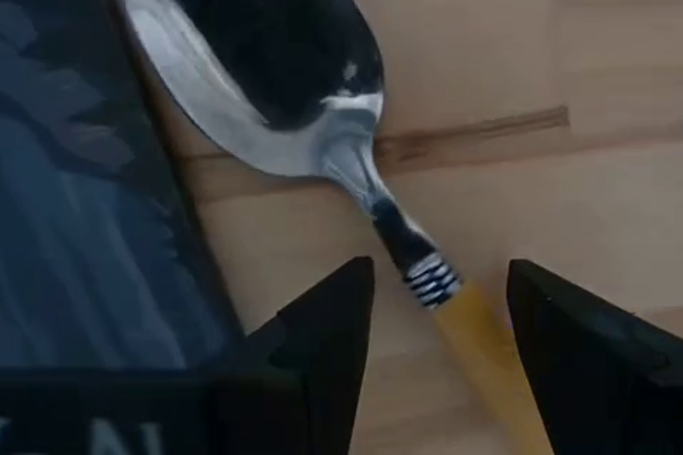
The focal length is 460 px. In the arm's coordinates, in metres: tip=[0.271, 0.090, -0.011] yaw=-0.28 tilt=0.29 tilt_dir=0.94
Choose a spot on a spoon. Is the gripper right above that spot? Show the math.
Spoon: at (255, 35)
Going straight down, the gripper lands at: (446, 282)
Gap right in the image ≈ -0.042 m
Gap up in the image ≈ 0.055 m
Image right, in the arm's axes = (cos(yaw), sin(yaw)) = (cos(-0.28), sin(-0.28)) = (0.961, -0.276)
Image up, in the arm's axes = (-sin(yaw), cos(yaw)) = (0.276, 0.961)
Move = gap right * image right + gap up * image up = -0.042 * (0.961, -0.276) + 0.055 * (0.276, 0.961) = (-0.025, 0.064) m
Goal = tip + move = (0.271, 0.090) + (-0.025, 0.064) = (0.246, 0.154) m
Distance to move = sqrt((-0.025)^2 + 0.064^2) = 0.069 m
Lined up (within 0.02 m)? 0.069 >= 0.02, so no
